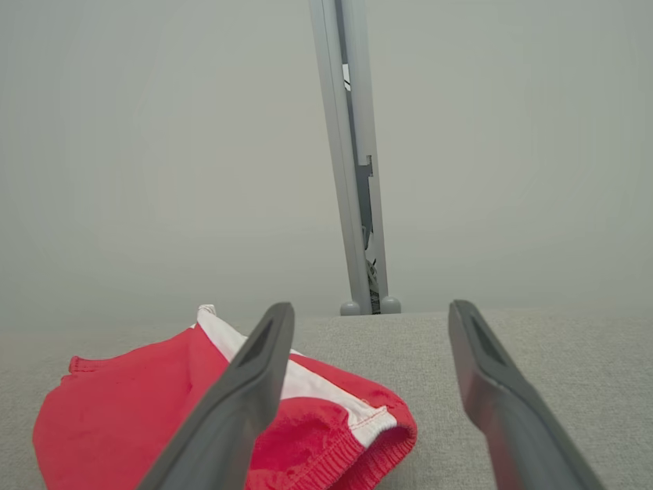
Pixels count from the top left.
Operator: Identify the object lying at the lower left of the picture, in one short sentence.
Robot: It is a crumpled red garment with a white stripe.
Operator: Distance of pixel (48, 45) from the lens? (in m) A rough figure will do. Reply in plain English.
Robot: 0.65 m from the camera.
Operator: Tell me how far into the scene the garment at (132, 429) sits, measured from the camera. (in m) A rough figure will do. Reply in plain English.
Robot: The camera is 0.27 m from the garment at (132, 429).
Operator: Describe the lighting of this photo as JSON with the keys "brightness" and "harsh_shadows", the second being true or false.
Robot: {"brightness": "evenly lit", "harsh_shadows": false}
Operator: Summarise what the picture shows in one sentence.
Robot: A red and white piece of clothing lies on a grey fabric-like surface between and behind two grey gripper fingers, with pale grey panels and upright metal frame pieces in the background.
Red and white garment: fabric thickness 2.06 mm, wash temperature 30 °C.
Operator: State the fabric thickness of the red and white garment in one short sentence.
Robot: The garment's fabric thickness is 2.06 mm.
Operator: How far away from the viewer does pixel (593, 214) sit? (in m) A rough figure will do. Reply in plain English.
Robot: 0.59 m from the camera.
